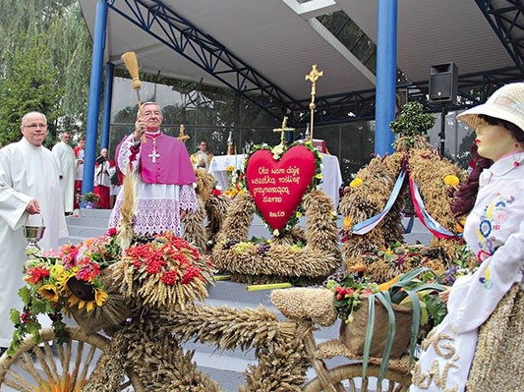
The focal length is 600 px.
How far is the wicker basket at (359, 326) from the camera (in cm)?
237.3
